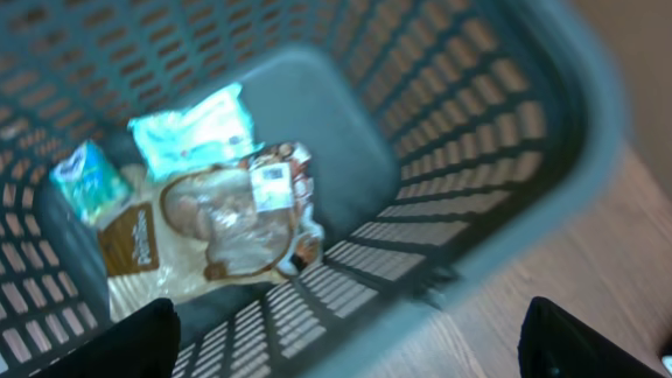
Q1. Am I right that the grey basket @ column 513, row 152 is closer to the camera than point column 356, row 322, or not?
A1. nope

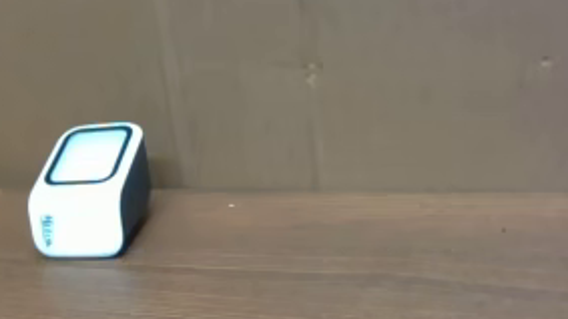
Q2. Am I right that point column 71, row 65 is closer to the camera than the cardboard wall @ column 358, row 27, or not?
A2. nope

